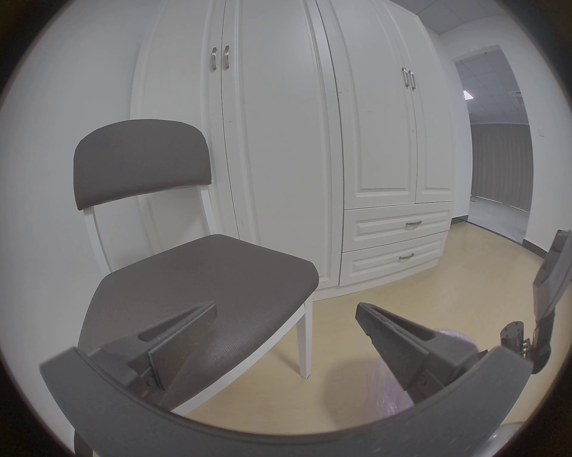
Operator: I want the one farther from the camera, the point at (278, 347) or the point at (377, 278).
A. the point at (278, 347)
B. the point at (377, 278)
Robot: B
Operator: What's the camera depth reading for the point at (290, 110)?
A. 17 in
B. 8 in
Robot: A
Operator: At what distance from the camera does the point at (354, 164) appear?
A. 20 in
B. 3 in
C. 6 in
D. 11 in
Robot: A
